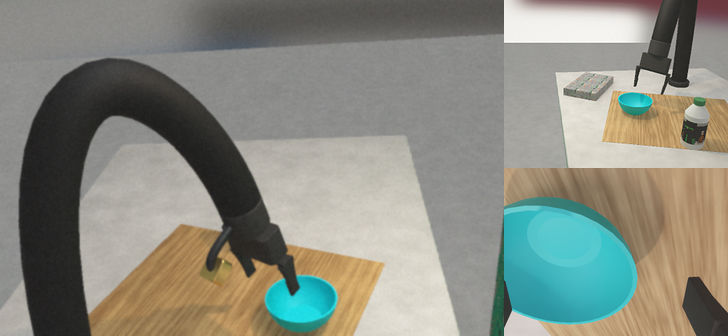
Are the camera and the bowl at [554, 260] separated by more than 500 mm? True or false?
false

Check if pixel [713, 267] is closer to camera than pixel [504, 216]. True or false?
false

closer to camera: pixel [510, 273] or pixel [552, 170]? Reply in plain English.
Looks like pixel [552, 170].

Is the distance from the camera to pixel [592, 258] greater than the distance to pixel [618, 194]? True or false?
true

how far away is pixel [666, 316] from the camera in this shot
No need to be exact. Reply in plain English.
Estimated at 260 mm.

